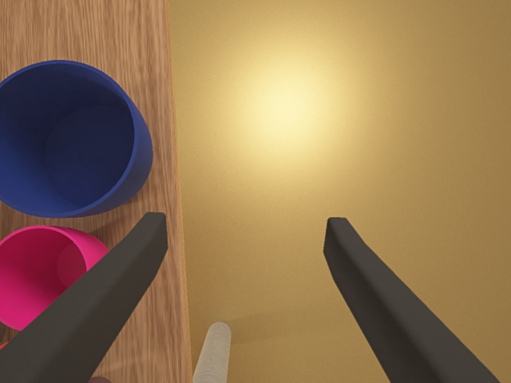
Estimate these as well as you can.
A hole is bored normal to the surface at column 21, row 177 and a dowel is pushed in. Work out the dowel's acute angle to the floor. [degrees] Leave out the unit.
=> 6
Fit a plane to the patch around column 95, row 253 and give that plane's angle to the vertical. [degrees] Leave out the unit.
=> 3
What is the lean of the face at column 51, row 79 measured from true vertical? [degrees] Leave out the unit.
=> 2
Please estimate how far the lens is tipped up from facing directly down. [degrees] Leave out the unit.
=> 6
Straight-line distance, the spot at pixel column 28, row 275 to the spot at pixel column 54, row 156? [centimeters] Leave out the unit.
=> 13.0
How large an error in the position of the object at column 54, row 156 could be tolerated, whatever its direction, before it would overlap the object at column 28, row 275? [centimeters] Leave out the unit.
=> 0.7
